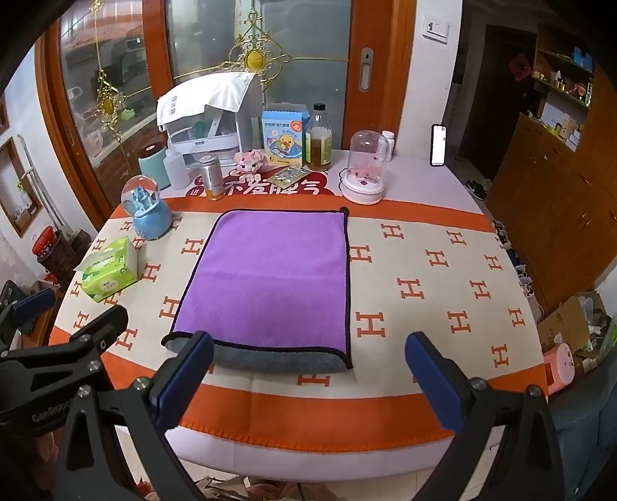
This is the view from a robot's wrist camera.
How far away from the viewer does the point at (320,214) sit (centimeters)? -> 51.5 centimeters
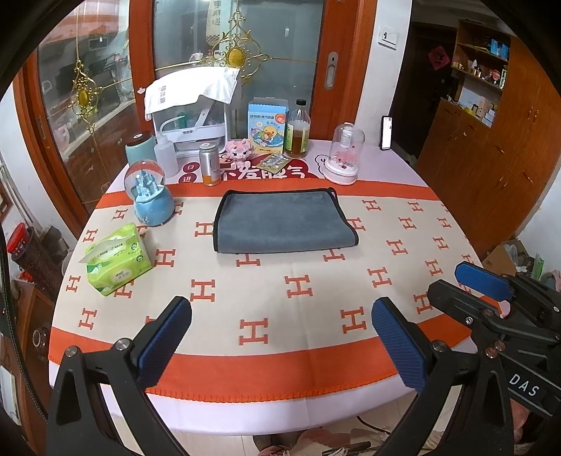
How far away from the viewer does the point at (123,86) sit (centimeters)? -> 131.2 centimeters
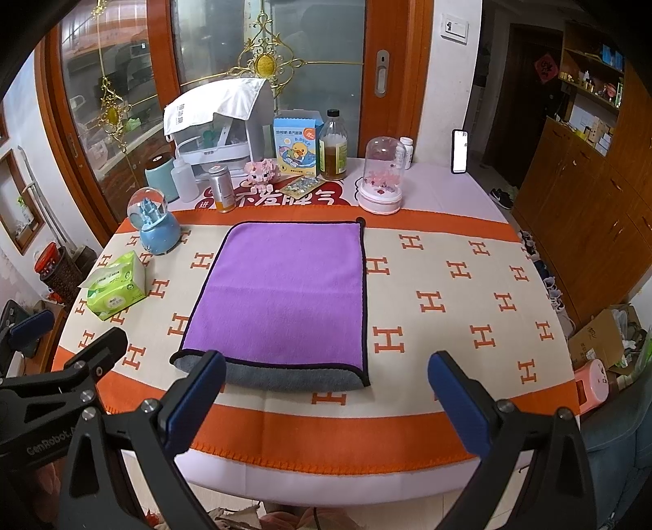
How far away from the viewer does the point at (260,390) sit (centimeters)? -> 31.8 centimeters
